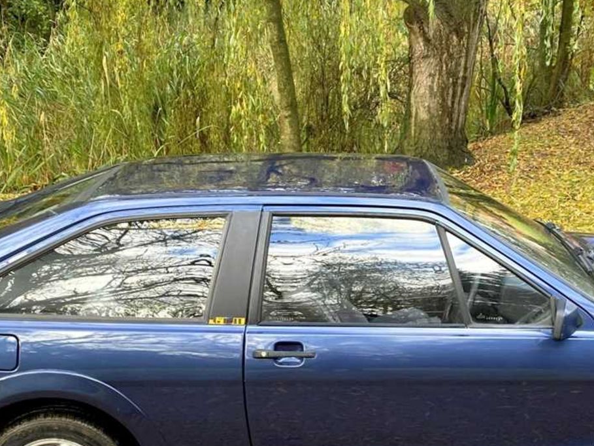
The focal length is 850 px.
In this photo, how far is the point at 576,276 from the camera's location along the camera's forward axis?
11.4ft

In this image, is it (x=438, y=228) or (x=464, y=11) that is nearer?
(x=438, y=228)

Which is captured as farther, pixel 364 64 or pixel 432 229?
pixel 364 64

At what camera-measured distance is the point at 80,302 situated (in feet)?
11.2

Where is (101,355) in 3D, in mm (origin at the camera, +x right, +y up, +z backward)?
(-739, -508, -3307)

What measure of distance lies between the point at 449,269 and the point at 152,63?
8.18 metres

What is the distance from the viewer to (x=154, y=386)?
3.30m

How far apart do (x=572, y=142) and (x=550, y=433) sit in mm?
10108

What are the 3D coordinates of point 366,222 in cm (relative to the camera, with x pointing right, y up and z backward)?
(28, 0, -342)

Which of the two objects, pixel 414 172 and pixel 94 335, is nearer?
pixel 94 335

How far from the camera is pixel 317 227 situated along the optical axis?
3430mm

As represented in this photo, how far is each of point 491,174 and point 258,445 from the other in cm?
855

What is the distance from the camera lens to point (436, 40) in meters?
10.5

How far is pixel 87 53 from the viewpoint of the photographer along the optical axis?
33.8 ft

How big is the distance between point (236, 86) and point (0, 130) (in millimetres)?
3933

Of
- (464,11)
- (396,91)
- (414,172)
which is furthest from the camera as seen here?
(396,91)

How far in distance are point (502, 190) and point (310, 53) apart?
3343 mm

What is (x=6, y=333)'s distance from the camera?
3.35 meters

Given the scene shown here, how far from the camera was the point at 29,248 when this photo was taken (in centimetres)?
349

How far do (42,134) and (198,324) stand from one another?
30.3ft

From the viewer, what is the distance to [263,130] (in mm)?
9887

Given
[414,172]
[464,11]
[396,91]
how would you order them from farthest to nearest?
[396,91] > [464,11] > [414,172]

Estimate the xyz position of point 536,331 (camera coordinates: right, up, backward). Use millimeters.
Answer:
(926, -419, -3193)
